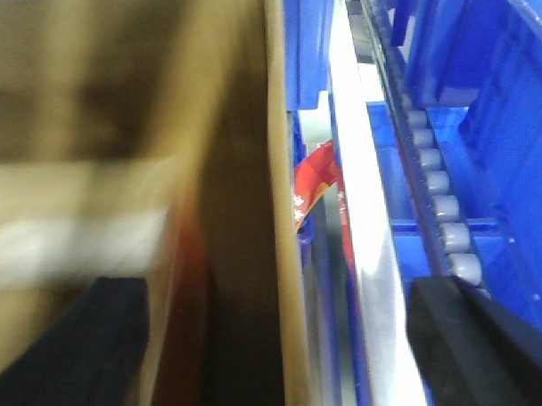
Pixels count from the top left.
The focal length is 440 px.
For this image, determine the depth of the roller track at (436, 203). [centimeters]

Depth: 44.2cm.

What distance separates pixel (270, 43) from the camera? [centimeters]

The camera is 18.6cm from pixel (270, 43).

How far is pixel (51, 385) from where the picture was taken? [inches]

It's about 2.9in away.

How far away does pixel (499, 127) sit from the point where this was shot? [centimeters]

The depth is 42.5cm.

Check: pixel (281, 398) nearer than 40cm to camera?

yes

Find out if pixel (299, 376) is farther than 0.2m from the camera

no

